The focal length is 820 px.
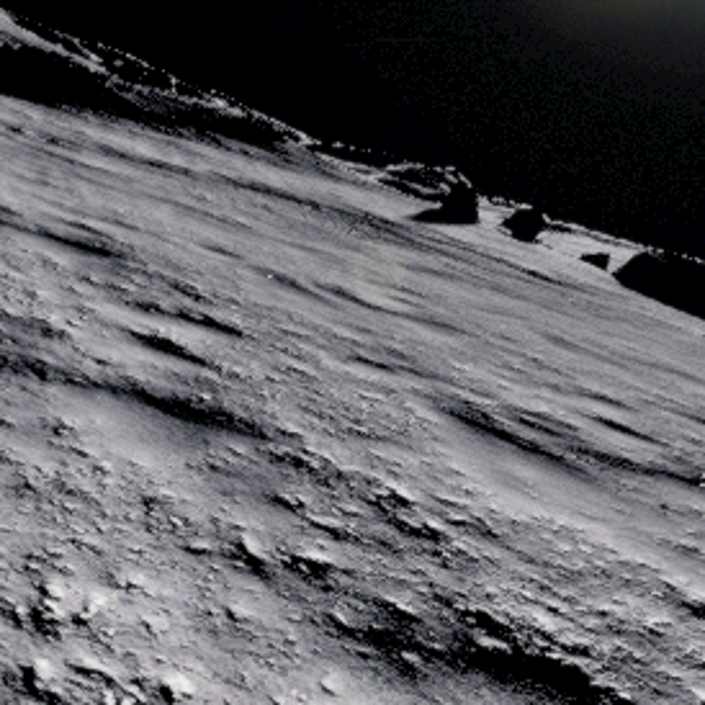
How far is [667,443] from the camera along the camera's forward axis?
7.27 m

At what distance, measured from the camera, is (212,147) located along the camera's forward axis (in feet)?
104

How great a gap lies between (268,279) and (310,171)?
25054 mm

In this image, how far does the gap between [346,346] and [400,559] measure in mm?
3892

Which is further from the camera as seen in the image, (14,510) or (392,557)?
(392,557)

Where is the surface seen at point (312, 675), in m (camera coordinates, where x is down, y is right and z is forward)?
(0.97, -0.12, 2.39)

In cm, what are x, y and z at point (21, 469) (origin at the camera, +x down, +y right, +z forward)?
(45, -127, 303)

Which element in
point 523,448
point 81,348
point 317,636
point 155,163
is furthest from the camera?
point 155,163

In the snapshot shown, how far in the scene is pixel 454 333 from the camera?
31.3 feet

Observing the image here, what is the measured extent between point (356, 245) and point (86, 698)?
14058mm

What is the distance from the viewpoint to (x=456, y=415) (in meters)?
6.01

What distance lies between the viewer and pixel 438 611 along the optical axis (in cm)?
304

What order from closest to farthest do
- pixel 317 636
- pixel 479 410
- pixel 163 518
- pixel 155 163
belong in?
1. pixel 317 636
2. pixel 163 518
3. pixel 479 410
4. pixel 155 163

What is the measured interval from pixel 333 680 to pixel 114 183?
1287cm

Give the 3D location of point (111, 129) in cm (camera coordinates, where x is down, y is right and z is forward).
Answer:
(-744, -819, 2783)

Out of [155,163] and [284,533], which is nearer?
[284,533]

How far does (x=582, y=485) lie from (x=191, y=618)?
344 cm

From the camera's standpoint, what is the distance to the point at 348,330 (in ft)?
25.8

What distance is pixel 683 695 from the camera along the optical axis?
9.94 ft

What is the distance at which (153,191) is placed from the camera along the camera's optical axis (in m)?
14.7

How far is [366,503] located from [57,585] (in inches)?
68.2

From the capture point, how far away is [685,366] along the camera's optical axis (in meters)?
12.6

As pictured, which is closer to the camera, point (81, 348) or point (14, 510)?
point (14, 510)
